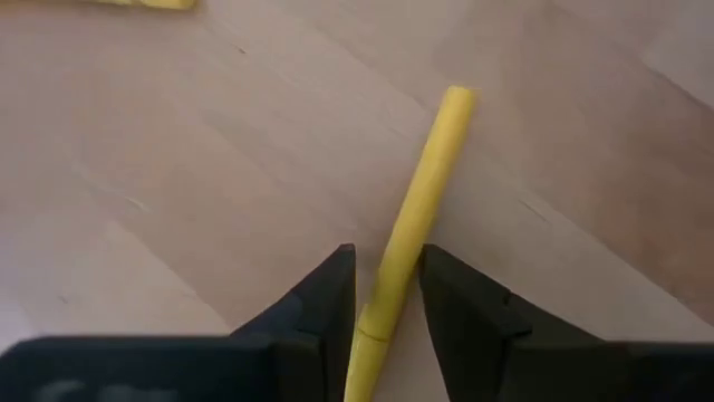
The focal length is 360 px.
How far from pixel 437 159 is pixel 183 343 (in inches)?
3.23

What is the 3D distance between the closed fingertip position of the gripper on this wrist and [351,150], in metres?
0.036

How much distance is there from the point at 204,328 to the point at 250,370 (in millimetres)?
95

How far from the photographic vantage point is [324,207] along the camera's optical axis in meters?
0.112

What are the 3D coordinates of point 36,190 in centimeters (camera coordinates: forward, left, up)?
(12.8, 11.4, 0.3)

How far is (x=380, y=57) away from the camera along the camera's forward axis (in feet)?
0.369

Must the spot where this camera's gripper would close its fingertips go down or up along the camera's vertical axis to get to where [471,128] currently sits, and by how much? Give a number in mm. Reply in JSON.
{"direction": "up", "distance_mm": 39}

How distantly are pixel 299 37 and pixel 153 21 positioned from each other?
0.053 metres

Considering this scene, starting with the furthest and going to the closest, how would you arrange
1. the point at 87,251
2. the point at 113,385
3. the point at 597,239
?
the point at 87,251
the point at 597,239
the point at 113,385

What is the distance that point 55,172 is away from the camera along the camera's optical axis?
127 mm

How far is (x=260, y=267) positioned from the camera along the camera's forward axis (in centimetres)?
11.4

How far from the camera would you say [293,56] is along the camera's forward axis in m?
0.116

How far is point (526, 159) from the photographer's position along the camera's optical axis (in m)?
0.105

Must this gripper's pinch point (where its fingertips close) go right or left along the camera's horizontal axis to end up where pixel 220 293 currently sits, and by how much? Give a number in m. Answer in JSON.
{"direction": "left", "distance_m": 0.054}

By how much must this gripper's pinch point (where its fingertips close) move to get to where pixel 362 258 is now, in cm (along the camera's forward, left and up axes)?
(0.1, 0.9, 0.0)

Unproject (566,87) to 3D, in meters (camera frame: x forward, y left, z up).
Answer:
(0.104, -0.061, 0.032)

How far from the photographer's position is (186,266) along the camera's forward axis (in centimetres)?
11.8

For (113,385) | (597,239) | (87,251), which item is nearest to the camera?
(113,385)

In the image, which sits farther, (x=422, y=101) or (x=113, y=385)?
(x=422, y=101)

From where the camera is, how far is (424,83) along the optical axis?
110 mm

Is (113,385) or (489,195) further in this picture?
(489,195)

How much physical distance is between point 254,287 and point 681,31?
0.474ft

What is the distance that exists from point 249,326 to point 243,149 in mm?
71

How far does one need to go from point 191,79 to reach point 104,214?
5.5cm

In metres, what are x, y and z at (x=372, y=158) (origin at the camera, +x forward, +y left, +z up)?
(0.111, -0.005, 0.012)

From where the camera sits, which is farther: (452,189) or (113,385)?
(452,189)

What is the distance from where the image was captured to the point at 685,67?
10.0cm
